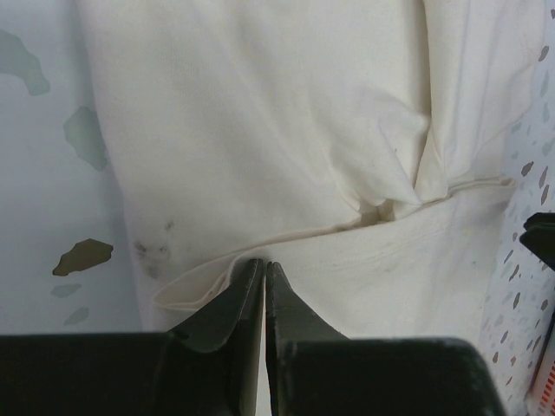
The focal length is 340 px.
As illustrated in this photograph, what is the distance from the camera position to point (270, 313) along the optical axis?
0.288 ft

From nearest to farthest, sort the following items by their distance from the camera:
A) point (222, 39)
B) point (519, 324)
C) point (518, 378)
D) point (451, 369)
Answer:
point (451, 369) < point (222, 39) < point (519, 324) < point (518, 378)

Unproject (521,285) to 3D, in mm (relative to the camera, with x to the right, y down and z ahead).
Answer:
(254, 80, 357)

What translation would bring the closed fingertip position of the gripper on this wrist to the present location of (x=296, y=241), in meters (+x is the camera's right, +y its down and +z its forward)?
(0.014, -0.011, 0.005)

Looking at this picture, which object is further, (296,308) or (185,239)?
(185,239)

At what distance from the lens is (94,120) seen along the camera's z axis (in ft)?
0.344

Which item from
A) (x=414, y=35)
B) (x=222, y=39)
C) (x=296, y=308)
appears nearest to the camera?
(x=296, y=308)

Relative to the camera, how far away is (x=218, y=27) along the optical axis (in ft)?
0.371

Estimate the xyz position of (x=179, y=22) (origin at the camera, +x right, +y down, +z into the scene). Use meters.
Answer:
(-0.033, -0.060, 0.106)

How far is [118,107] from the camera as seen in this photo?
0.344 ft

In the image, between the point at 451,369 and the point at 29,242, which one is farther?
the point at 29,242

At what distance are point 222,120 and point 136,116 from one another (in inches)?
1.13

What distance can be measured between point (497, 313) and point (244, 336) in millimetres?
359

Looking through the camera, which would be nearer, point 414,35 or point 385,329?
point 414,35

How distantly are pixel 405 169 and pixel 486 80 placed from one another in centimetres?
7.8

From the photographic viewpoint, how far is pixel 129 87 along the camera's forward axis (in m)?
0.105

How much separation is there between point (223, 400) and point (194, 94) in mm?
94

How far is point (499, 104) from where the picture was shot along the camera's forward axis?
0.216 meters

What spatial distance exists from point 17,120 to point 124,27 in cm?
4.1

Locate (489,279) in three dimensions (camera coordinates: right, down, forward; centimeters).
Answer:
(17.7, 5.9, 28.7)

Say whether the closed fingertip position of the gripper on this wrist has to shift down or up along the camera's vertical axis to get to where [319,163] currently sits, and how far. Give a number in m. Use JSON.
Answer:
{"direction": "up", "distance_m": 0.045}

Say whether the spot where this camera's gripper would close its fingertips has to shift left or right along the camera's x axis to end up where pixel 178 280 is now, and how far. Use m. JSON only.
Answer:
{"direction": "left", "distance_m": 0.032}

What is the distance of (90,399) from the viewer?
0.098ft

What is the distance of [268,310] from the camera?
9.2cm

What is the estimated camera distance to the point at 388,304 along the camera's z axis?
0.208m

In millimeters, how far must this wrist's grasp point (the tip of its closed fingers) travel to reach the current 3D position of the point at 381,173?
70

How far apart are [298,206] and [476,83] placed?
13.2cm
